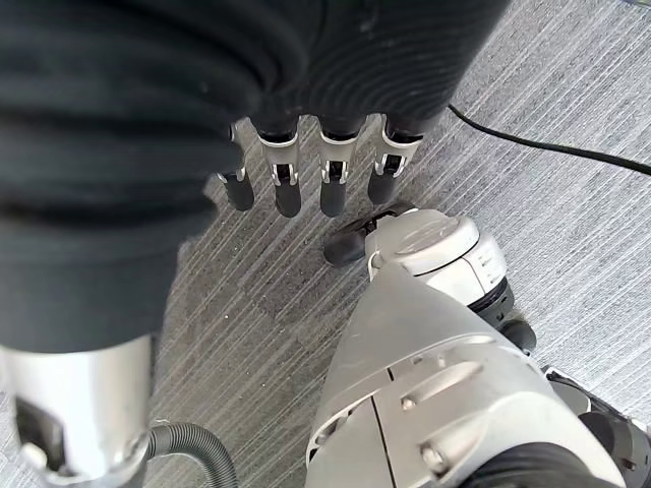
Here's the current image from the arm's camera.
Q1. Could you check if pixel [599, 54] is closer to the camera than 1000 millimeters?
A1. yes

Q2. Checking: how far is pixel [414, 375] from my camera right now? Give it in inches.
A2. roughly 5.7 inches

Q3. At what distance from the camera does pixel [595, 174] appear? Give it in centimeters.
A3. roughly 53.6 centimeters

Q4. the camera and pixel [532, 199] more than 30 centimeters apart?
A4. yes

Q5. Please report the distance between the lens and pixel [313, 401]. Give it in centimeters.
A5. roughly 70.8 centimeters

